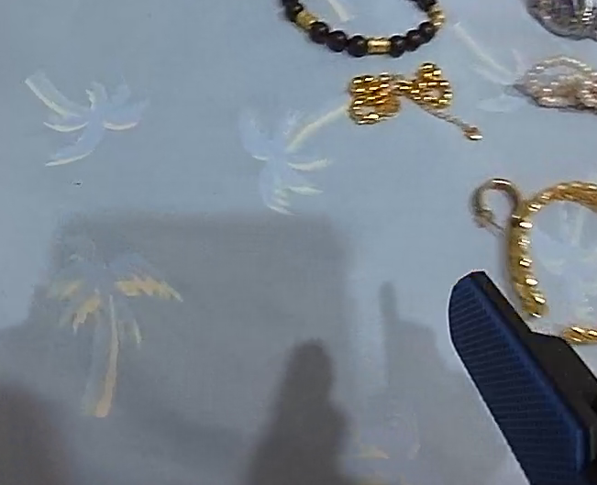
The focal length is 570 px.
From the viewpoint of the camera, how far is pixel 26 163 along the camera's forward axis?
18.3 centimetres

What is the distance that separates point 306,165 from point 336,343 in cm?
6.2

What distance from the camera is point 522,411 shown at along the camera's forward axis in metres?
0.089

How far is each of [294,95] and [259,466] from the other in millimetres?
129

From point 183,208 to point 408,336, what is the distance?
0.083 metres

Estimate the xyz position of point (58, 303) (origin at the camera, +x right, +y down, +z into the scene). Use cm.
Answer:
(-7.4, 2.2, 16.6)

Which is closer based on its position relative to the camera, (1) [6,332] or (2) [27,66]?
(1) [6,332]

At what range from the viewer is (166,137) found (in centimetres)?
19.2

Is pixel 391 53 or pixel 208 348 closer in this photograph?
pixel 208 348

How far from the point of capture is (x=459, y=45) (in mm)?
218

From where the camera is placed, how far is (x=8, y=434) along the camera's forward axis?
14.9cm

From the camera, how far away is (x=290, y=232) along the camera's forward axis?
0.182 m

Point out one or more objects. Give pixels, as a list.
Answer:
- gold chain bracelet [586, 259]

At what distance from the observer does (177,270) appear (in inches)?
6.85

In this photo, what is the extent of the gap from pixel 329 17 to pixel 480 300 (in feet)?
0.510

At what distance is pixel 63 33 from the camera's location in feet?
0.683

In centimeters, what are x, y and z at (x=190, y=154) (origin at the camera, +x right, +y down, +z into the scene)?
(-3.7, -3.0, 19.0)

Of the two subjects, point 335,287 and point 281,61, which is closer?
point 335,287
